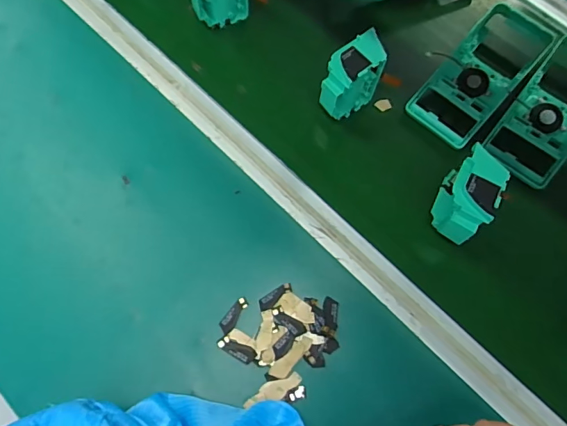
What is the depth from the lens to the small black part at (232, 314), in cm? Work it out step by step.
Edges: (246, 300), (222, 331)
True size across the line of sight ≈ 3.8 cm
Size in pixels = √((246 − 222)² + (331 − 300)²) = 39 px
Focal length ≈ 440 px
Distance = focal length × true size ÷ size in pixels = 440 × 3.8 ÷ 39 = 42.9 cm
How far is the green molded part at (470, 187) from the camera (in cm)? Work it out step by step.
Edges: (500, 163), (437, 232)
True size across the line of sight ≈ 8.9 cm
Size in pixels = √((500 − 437)² + (232 − 163)²) = 93 px
Distance = focal length × true size ÷ size in pixels = 440 × 8.9 ÷ 93 = 42.1 cm
